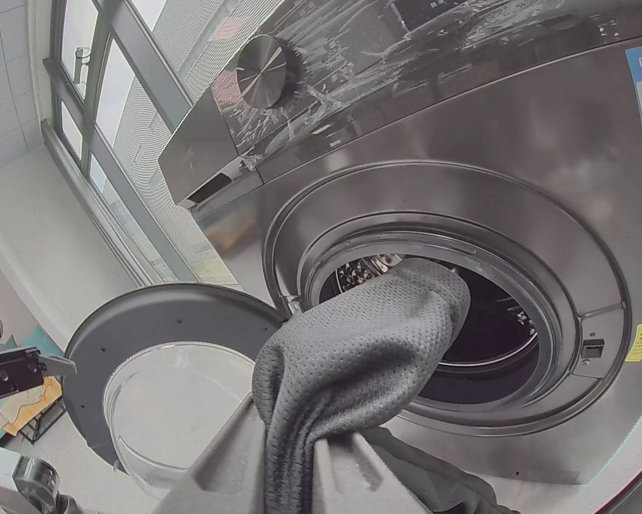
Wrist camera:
From this vantage point, how far off is pixel 331,126 in mm?
The depth of pixel 331,126 is 199 millimeters.
How far is it from pixel 142,312 over to pixel 434,233 in mm?
Pixel 434,233 lies at a distance from pixel 142,312 of about 372 millimeters.
Can you tell how far pixel 79,224 is from the camera in mm?
Pixel 79,224 appears at a camera distance of 2680 millimeters.
In terms of distance from the camera, does pixel 307,208 exceed pixel 142,312? Answer yes or no.
no
In this picture, how far from the camera is pixel 434,233 in mm?
In this image, the depth of pixel 434,233 is roughly 228 millimeters.
What's the camera's distance to pixel 50,203 in mm?
From where the picture was taken, pixel 50,203 is about 2370 millimeters away.
How much distance separates the camera from pixel 142,147 in mm?
The distance between the camera and pixel 142,147 comes out to 1626 millimeters.
